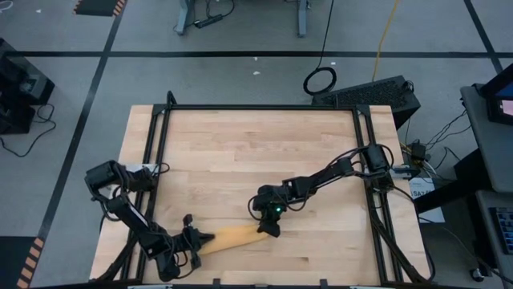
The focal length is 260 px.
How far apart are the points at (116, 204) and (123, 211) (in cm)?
3.0
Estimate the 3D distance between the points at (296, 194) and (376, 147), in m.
0.280
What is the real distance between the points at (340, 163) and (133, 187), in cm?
69.1
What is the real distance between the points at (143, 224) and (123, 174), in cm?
15.5
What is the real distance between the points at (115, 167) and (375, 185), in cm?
82.1
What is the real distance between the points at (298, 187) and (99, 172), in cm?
56.7
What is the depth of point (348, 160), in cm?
70.7
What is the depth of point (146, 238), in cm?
74.9
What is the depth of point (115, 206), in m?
0.652
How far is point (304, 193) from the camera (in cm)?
80.3
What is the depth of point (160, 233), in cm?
78.6
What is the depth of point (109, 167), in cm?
65.5
